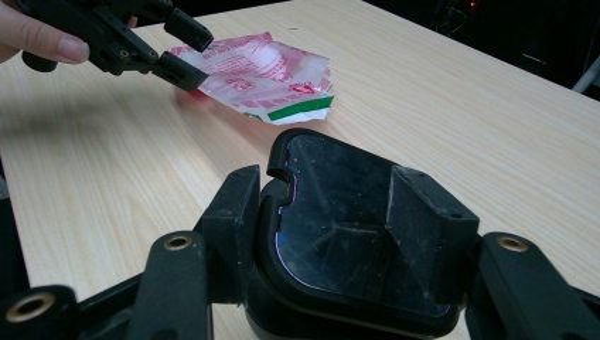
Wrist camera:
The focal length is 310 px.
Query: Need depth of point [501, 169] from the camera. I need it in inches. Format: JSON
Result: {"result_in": 11.4}
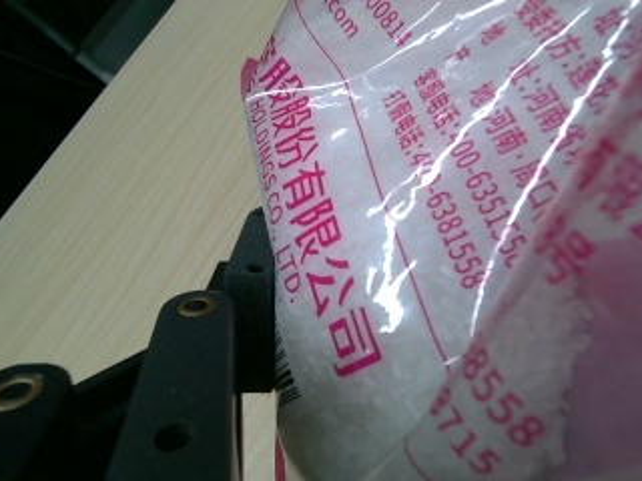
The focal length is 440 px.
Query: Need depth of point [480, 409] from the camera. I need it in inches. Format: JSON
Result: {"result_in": 2.5}
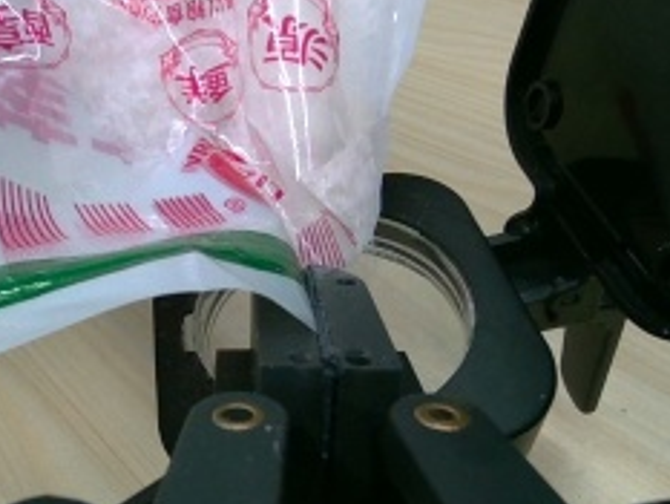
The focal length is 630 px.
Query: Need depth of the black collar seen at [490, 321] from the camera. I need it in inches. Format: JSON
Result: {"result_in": 5.0}
